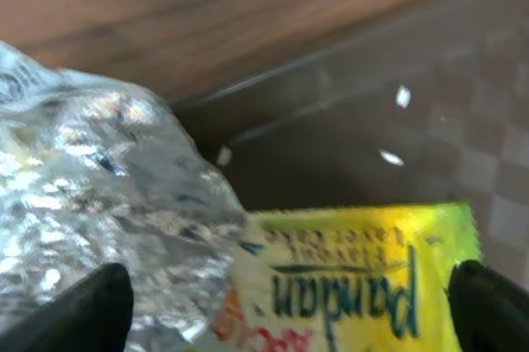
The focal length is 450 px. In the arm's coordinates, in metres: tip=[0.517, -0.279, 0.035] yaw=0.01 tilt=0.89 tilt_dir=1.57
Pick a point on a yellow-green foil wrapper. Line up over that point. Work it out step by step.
Yellow-green foil wrapper: pixel (304, 294)
Going straight down, the gripper lands at: (288, 295)
Offset right in the image: about 0.004 m
Offset up in the image: about 0.000 m
Image right, in the arm's axes = (cos(yaw), sin(yaw)) = (cos(0.01), sin(0.01)) = (1.000, 0.010)
Image up, in the arm's axes = (-sin(yaw), cos(yaw)) = (-0.010, 1.000)
Move = offset right * image right + offset up * image up = 0.004 * (1.000, 0.010) + 0.000 * (-0.010, 1.000) = (0.004, 0.000) m
New position = tip + move = (0.517, -0.279) + (0.004, 0.000) = (0.521, -0.279) m
Distance to move = sqrt(0.004^2 + 0.000^2) = 0.004 m
Already lined up (within 0.02 m)? 0.004 < 0.02, so yes
